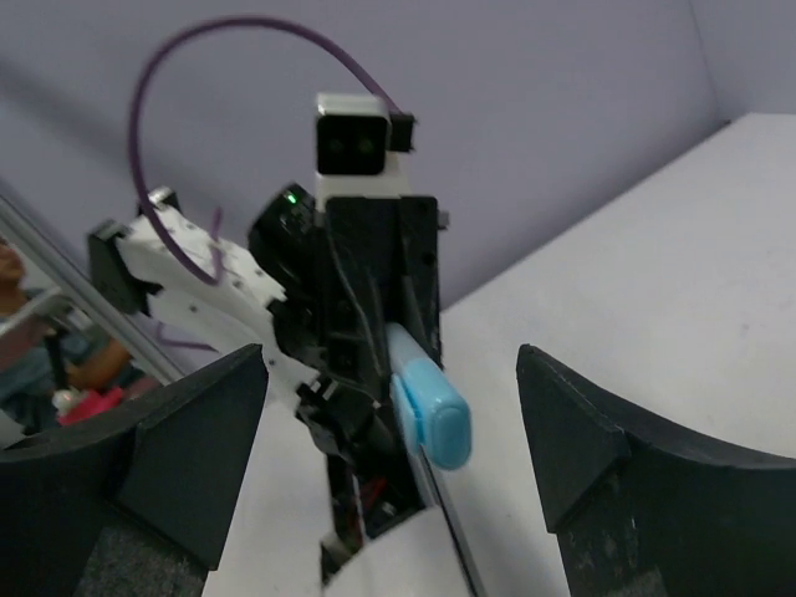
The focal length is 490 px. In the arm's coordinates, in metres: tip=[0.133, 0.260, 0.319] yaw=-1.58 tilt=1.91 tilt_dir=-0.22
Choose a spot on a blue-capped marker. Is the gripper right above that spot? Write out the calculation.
Blue-capped marker: at (432, 409)
Going straight down, the gripper lands at: (415, 391)
Gap right in the image ≈ 0.007 m
Gap up in the image ≈ -0.016 m
Image right, in the arm's axes = (cos(yaw), sin(yaw)) = (cos(-1.58), sin(-1.58)) = (-0.009, -1.000)
Image up, in the arm's axes = (-sin(yaw), cos(yaw)) = (1.000, -0.009)
Move = gap right × image right + gap up × image up = 0.007 × (-0.009, -1.000) + (-0.016) × (1.000, -0.009) = (-0.016, -0.007) m
Target = tip + move = (0.133, 0.260) + (-0.016, -0.007) = (0.117, 0.253) m
Distance to move = √((-0.016)² + (-0.007)²) = 0.017 m
Lined up (within 0.02 m)? 0.017 < 0.02, so yes
